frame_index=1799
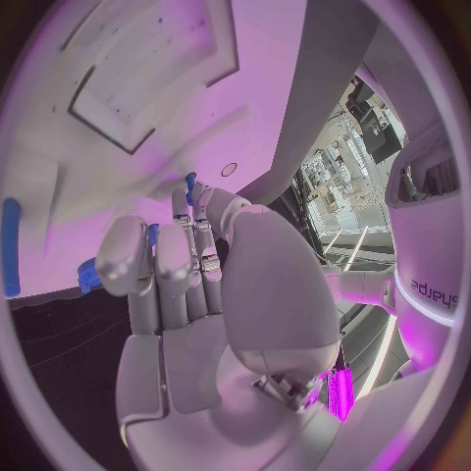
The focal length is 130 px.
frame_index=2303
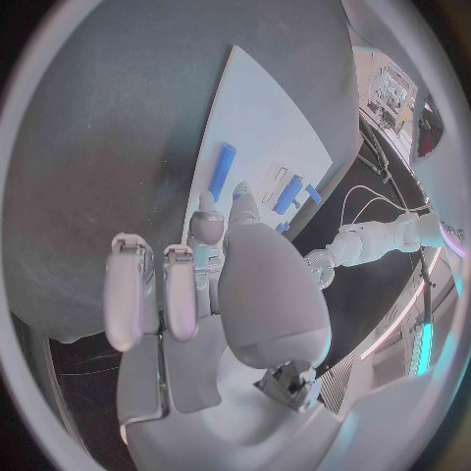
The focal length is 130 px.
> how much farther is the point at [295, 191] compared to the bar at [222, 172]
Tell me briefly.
I'd say 0.084 m.
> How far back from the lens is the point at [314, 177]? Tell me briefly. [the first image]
It's about 2.789 m away.
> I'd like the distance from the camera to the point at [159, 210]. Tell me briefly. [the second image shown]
About 0.128 m.
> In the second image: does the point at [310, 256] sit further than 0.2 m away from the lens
yes
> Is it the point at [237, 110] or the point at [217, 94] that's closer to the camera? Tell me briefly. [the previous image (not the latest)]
The point at [217, 94] is closest.
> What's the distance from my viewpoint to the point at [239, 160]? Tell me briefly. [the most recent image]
Roughly 0.137 m from the viewpoint.
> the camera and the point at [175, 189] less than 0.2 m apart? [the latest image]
yes
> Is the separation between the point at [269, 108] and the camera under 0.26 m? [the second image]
yes
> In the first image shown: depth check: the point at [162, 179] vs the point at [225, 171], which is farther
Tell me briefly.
That's the point at [225, 171].
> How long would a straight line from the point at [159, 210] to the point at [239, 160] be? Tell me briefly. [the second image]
That's roughly 0.096 m.
